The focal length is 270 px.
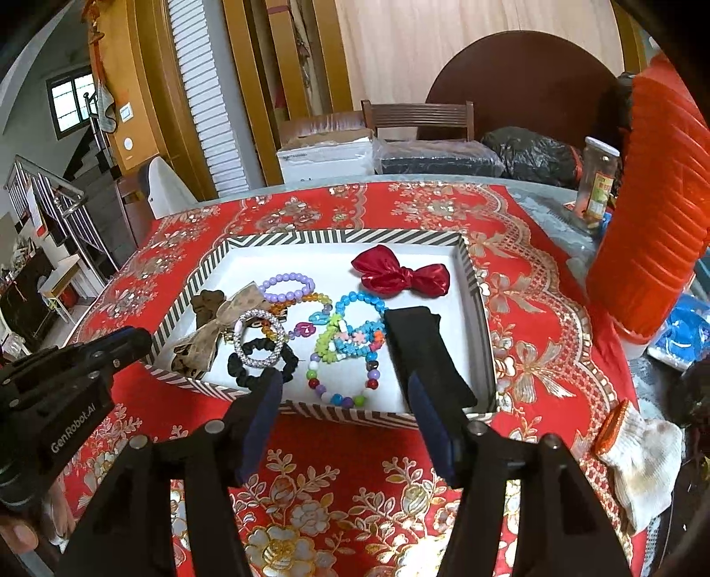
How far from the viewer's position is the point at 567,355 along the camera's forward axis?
199 mm

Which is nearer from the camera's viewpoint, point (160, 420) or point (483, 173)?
point (160, 420)

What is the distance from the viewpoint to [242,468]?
66 mm

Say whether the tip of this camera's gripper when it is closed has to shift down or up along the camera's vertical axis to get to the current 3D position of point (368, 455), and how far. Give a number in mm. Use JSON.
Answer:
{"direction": "down", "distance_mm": 76}

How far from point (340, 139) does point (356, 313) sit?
2.268 ft

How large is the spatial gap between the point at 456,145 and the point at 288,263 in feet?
2.04

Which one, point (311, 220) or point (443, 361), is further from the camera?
point (311, 220)

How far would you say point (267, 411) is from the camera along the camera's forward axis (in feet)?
0.32

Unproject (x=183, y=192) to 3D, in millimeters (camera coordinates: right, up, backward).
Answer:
(-711, 495, -986)

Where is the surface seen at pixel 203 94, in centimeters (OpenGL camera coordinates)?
(-59.0, 88.2, -77.8)

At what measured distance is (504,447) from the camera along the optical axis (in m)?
0.06

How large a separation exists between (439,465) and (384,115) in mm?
960

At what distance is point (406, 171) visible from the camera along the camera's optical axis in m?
0.59

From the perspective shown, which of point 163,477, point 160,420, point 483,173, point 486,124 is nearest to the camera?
point 163,477

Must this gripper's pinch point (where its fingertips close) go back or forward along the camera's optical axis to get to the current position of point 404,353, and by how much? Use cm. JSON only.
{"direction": "forward", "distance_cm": 7.5}

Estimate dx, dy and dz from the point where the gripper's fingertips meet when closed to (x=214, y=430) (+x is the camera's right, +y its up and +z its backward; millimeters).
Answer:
(-42, -4, 57)

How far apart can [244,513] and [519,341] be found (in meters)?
0.29

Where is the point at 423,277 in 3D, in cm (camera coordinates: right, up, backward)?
(8.3, 2.7, -27.1)

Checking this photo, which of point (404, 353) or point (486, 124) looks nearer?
point (404, 353)

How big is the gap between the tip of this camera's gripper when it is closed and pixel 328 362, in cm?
11.3

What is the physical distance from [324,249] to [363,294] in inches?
3.98

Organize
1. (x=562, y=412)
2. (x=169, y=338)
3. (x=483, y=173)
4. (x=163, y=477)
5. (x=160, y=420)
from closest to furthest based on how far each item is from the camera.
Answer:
(x=163, y=477) < (x=562, y=412) < (x=160, y=420) < (x=169, y=338) < (x=483, y=173)

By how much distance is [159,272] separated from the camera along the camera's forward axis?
1.384 ft

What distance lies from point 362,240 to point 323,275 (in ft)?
0.22

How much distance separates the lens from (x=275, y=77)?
88.3cm

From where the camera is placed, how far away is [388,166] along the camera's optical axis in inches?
23.48

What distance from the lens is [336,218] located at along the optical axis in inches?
17.33
